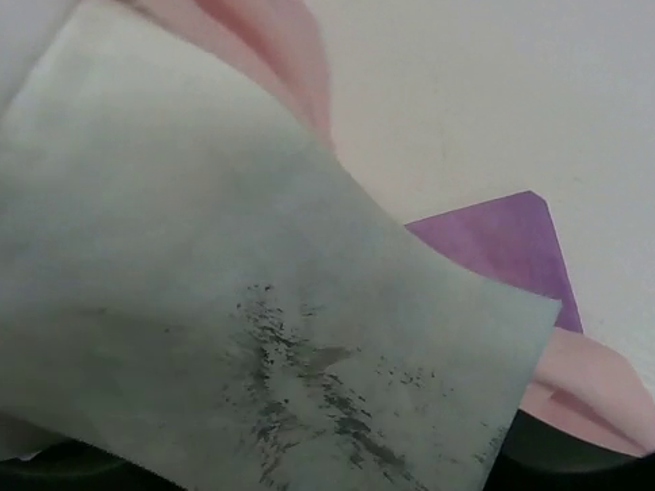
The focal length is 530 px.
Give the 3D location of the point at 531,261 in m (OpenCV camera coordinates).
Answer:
(0.077, 0.006, 0.200)

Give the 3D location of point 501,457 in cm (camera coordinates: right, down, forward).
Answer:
(2.1, 2.5, 6.2)

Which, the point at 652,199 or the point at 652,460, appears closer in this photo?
the point at 652,460

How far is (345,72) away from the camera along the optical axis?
254 mm

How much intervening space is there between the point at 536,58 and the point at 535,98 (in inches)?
0.80

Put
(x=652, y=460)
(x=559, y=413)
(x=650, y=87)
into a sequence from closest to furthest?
(x=652, y=460) → (x=559, y=413) → (x=650, y=87)

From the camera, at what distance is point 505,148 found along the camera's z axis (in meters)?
0.22

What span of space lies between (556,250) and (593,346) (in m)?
0.04

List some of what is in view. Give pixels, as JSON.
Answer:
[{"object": "white tag", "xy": [222, 314]}]

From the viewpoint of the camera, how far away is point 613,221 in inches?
7.88

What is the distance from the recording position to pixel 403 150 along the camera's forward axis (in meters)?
0.23

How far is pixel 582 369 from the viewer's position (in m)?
0.17

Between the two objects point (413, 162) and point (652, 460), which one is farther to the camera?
point (413, 162)

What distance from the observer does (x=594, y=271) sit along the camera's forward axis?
195mm

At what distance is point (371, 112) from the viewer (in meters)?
0.24

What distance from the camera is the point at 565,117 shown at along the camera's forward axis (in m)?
0.22

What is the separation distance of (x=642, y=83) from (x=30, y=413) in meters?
0.24

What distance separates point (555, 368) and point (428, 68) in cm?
14.4
